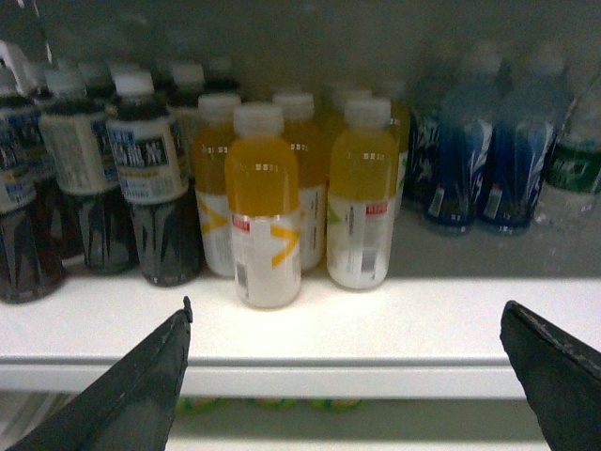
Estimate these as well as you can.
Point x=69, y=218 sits 39.9 cm from the camera.
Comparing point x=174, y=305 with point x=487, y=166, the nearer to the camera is point x=174, y=305.
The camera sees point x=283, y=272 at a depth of 34.9 cm.
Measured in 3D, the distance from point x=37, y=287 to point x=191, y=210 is 17.1 cm.
